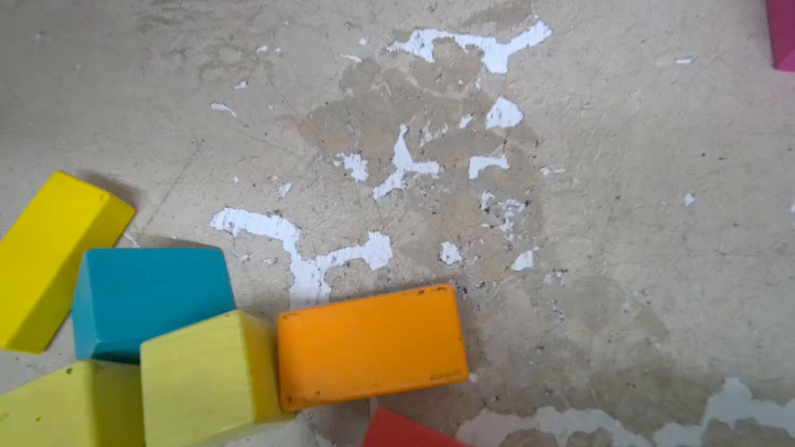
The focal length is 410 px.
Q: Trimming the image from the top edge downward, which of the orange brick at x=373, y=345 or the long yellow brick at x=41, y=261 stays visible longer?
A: the orange brick
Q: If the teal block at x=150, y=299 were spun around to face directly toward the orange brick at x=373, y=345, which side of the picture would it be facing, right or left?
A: right
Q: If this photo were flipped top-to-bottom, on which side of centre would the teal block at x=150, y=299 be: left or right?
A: left
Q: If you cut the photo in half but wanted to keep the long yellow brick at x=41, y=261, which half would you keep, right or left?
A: left
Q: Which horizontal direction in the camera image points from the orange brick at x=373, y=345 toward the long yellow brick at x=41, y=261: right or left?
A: left
